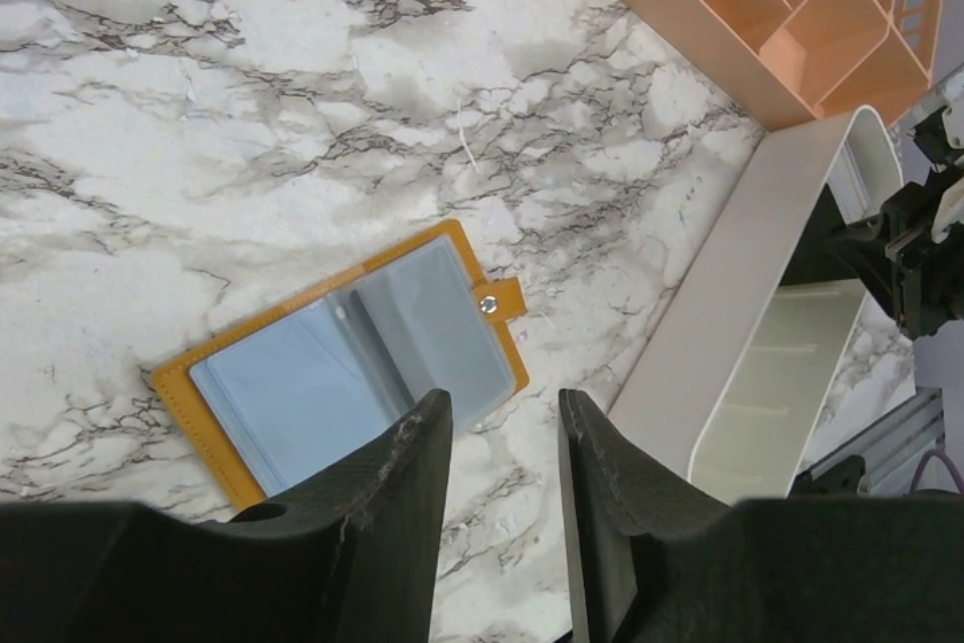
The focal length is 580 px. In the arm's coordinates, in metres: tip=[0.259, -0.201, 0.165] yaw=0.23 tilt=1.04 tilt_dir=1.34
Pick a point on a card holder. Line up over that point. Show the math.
Card holder: pixel (291, 389)
Spot straight below the gripper: (328, 373)
Offset right in the image: about -0.017 m
Offset up in the image: about -0.006 m
Image right, in the arm's axes = (cos(yaw), sin(yaw)) = (cos(0.23), sin(0.23)) = (0.974, 0.228)
Image up, in the arm's axes = (-sin(yaw), cos(yaw)) = (-0.228, 0.974)
Move = offset right * image right + offset up * image up = -0.017 * (0.974, 0.228) + (-0.006) * (-0.228, 0.974) = (-0.015, -0.010) m
Goal = tip + move = (0.259, -0.201) + (-0.015, -0.010) = (0.244, -0.211) m
Distance to move = sqrt((-0.015)^2 + (-0.010)^2) = 0.018 m
Lined up before the move (within 0.02 m)? 0.018 < 0.02, so yes
